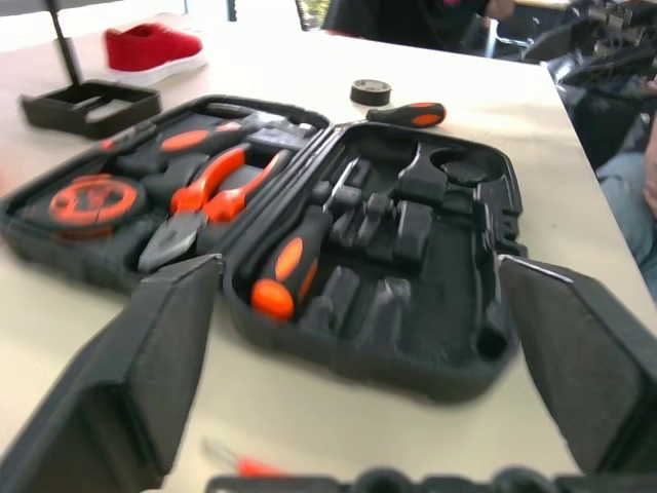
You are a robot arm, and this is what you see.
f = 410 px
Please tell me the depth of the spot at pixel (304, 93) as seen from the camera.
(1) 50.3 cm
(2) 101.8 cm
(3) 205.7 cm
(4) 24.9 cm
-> 1
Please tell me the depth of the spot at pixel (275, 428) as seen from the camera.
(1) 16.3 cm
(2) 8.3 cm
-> 1
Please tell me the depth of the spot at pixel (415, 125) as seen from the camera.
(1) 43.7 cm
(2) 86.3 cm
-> 1
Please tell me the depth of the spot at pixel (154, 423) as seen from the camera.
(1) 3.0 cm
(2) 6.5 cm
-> 2
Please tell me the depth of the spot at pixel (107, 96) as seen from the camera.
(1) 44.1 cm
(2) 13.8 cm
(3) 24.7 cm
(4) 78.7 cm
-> 1
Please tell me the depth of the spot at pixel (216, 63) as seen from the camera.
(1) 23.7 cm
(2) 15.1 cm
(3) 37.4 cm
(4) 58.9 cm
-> 4
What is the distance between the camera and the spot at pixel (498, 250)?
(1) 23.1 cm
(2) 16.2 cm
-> 1
